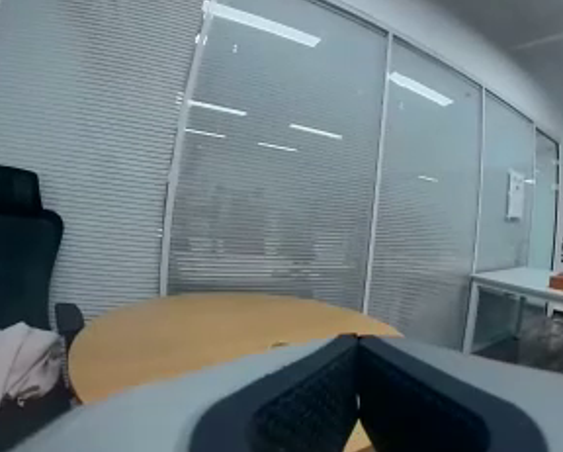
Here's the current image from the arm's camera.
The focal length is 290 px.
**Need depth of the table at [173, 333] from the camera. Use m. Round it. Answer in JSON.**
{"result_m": 0.9}

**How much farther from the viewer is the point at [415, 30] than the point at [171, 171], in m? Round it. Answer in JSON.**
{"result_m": 0.4}

